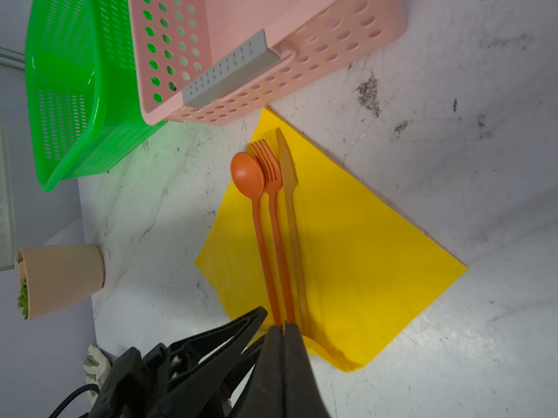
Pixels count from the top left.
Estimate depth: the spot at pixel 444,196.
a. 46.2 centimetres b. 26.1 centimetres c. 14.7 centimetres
c

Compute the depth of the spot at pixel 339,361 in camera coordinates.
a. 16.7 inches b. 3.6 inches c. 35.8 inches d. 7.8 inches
d

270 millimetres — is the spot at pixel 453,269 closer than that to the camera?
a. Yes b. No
a

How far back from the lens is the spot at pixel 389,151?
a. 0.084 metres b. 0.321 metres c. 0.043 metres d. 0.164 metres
d

